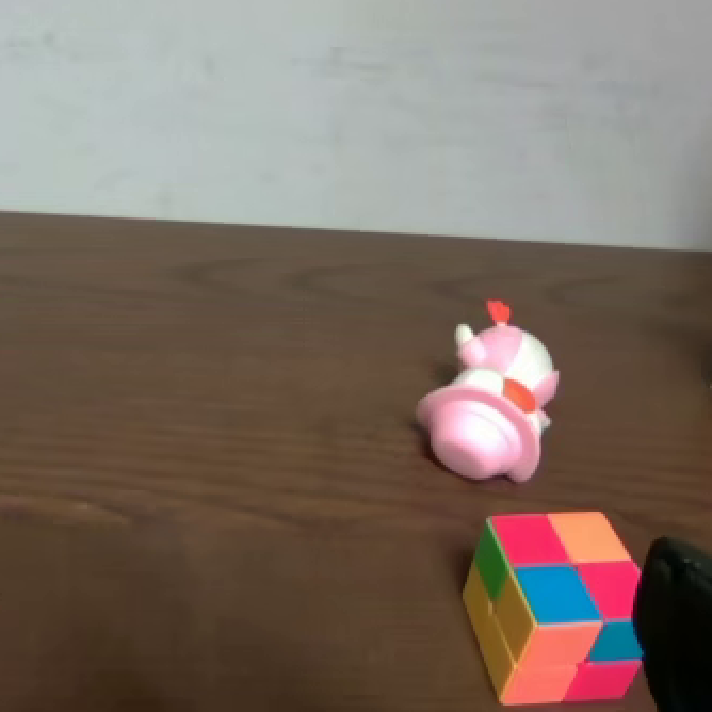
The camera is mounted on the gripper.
**Question:** If the image is read out row by row starting from the top, is the white-and-pink duck toy reached before the colour cube located at <551, 587>?
**Answer:** yes

**Question:** Is the statement 'the colour cube located at <551, 587> is to the right of the gripper, as the camera sees it' true or false?
**Answer:** true

